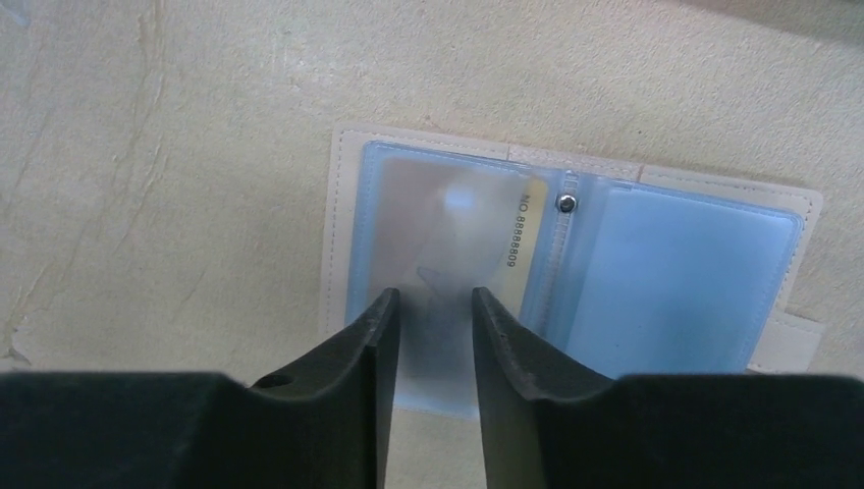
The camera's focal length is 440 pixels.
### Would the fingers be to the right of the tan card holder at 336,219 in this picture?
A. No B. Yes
B

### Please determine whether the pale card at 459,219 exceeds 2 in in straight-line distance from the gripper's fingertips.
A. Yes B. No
B

